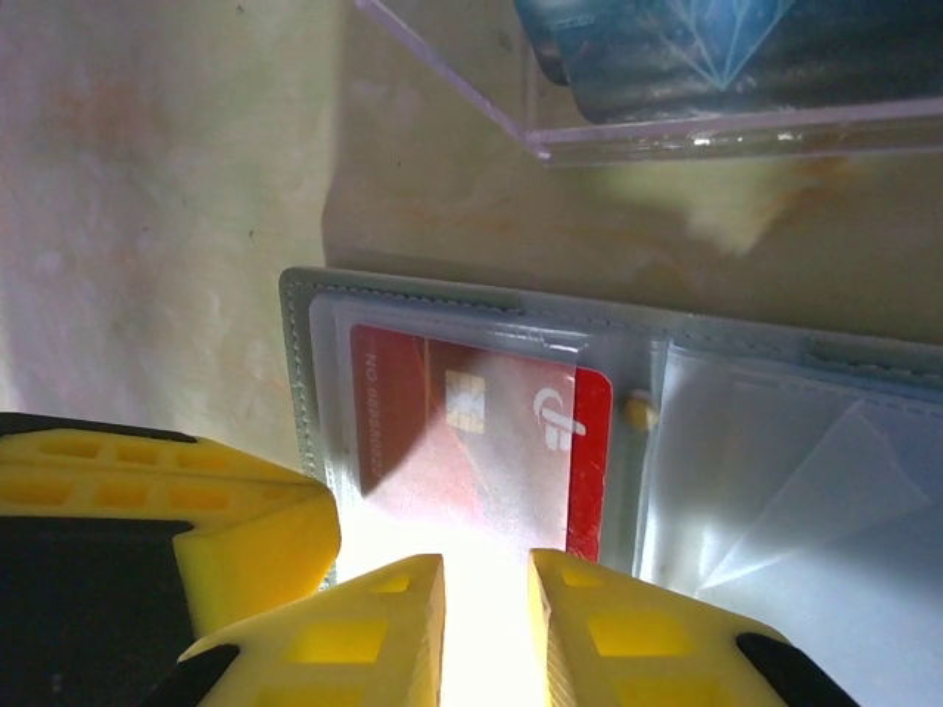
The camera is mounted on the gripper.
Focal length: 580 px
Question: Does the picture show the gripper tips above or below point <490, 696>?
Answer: Above

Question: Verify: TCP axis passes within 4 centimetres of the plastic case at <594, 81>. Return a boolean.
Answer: False

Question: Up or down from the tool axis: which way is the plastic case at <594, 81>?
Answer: Up

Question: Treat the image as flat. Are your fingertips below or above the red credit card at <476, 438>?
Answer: Below

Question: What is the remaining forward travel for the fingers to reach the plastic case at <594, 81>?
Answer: 0.8 centimetres

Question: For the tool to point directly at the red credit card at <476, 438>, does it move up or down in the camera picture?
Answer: Up

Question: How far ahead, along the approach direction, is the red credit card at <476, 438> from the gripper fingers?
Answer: 1.9 centimetres

